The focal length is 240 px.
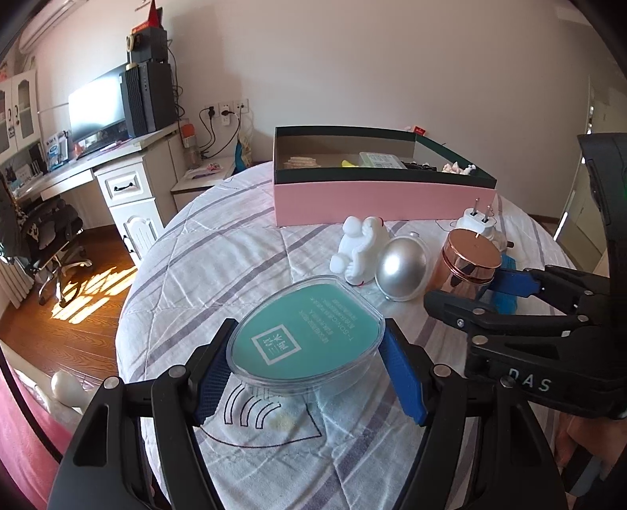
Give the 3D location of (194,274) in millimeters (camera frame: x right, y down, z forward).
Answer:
(-97, 15, 183)

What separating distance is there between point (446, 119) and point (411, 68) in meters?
0.42

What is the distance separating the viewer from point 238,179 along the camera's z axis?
0.34 m

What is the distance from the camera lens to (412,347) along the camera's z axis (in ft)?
0.29

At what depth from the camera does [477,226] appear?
171 mm

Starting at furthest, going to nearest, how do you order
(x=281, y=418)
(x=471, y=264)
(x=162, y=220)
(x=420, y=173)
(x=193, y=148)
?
(x=193, y=148) > (x=162, y=220) > (x=420, y=173) > (x=471, y=264) > (x=281, y=418)

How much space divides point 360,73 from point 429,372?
149.1 cm

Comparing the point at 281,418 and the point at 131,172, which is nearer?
the point at 281,418

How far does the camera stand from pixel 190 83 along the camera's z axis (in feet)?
3.26

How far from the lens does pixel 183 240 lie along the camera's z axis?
218 millimetres

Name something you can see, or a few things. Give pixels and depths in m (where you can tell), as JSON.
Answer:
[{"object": "teal insert", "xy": [307, 343], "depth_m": 0.098}, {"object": "chair", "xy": [47, 231]}]

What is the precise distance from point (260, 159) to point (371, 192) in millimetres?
1295

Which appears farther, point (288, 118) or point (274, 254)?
point (288, 118)

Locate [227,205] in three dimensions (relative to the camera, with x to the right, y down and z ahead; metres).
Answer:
(-0.101, -0.059, 0.272)

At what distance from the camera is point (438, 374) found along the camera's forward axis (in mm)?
70

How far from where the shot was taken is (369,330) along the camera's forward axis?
0.10m

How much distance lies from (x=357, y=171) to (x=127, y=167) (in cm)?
101.1

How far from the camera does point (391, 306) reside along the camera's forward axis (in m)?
0.17
